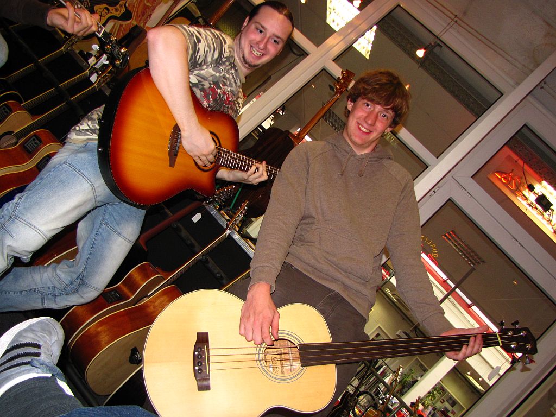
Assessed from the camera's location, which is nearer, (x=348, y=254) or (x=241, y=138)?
(x=348, y=254)

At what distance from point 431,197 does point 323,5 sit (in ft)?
8.83

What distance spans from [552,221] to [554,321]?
1003mm

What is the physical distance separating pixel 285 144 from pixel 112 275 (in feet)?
6.61

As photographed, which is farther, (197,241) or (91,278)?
(197,241)

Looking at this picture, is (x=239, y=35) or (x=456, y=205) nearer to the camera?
(x=239, y=35)

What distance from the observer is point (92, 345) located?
2.05m

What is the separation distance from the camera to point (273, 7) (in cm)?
225

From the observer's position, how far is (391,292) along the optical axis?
3943 millimetres

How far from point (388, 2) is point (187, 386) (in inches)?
179

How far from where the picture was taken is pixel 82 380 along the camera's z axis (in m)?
2.09

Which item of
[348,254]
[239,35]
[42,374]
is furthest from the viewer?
[239,35]

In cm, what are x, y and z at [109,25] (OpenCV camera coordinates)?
(-179, -194, 376)

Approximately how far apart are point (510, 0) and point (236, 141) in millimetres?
3568

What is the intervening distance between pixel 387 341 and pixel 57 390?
1333 millimetres

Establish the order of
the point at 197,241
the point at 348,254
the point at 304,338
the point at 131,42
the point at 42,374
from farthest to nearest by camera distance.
the point at 131,42, the point at 197,241, the point at 348,254, the point at 304,338, the point at 42,374

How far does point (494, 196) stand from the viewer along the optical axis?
3.76 metres

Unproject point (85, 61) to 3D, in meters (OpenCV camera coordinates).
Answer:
(-1.95, -1.49, 3.60)

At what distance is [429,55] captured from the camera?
4.29 metres

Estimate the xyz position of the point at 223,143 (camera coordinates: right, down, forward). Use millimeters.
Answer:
(-373, -447, 2426)

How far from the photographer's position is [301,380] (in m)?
1.44

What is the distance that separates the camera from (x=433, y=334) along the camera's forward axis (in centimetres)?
186

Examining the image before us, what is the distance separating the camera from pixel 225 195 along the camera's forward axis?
3.19 metres
